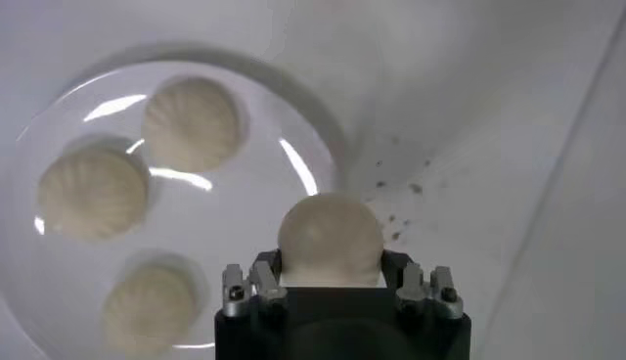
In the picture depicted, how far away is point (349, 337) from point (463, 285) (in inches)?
14.04

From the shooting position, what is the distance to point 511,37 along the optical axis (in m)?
0.389

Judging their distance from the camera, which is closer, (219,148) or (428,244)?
(219,148)

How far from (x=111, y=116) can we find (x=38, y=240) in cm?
15.1

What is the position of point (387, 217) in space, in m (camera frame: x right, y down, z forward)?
(0.088, 0.045, 0.396)

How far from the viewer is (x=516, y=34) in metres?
0.390

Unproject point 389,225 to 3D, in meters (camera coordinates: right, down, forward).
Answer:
(0.091, 0.055, 0.398)

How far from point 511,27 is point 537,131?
0.135 meters

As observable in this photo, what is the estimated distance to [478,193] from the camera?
412mm

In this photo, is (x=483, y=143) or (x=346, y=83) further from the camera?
(x=483, y=143)

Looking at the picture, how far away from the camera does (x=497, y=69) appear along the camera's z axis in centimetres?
39.2

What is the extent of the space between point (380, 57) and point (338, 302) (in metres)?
0.298

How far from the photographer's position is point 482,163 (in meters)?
0.407

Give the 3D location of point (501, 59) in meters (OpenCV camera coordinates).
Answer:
(0.227, -0.150, 0.391)

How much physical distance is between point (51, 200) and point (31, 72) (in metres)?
0.126

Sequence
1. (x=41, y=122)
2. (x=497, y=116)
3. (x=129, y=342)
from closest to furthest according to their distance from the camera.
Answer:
(x=41, y=122) → (x=129, y=342) → (x=497, y=116)

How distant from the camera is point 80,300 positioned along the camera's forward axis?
1.128 ft

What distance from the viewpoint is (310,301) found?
0.158 meters

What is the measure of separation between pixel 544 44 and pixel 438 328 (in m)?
0.418

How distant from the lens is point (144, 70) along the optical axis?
326 millimetres

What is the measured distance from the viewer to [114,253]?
0.344 m

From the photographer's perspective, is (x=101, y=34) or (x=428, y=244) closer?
(x=101, y=34)

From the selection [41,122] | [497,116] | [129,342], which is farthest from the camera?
[497,116]
